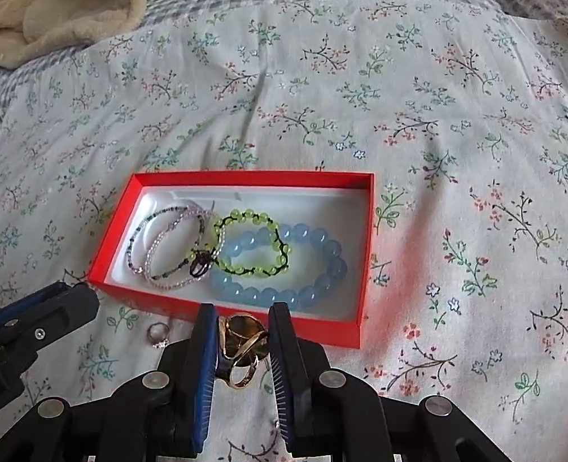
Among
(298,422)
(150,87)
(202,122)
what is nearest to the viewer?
(298,422)

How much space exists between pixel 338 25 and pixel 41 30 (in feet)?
2.39

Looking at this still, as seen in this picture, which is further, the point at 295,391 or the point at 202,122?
the point at 202,122

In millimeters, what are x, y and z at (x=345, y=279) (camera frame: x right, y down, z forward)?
(34, 26, 188)

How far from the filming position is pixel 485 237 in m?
0.23

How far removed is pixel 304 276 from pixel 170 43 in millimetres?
393

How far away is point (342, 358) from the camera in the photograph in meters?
0.20

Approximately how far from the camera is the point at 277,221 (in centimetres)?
22.2

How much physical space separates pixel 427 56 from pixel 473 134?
12.9cm

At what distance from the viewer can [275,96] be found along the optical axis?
34.9cm

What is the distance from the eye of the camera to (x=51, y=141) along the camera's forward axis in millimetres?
411

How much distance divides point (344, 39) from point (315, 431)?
15.77 inches

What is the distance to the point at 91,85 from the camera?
454 millimetres

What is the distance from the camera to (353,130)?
0.29 metres

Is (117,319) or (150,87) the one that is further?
(150,87)

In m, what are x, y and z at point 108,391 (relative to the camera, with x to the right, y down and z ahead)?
(-0.131, 0.125, 0.222)

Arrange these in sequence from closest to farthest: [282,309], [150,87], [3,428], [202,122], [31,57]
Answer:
[282,309]
[3,428]
[202,122]
[150,87]
[31,57]

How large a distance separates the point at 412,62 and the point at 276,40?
16.4cm

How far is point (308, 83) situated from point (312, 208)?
8.06 inches

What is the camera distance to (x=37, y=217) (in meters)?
0.33

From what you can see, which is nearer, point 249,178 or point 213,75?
point 249,178

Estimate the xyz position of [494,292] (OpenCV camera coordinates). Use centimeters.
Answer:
(14.5, 4.2, 20.6)

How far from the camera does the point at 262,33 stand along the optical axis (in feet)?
1.26
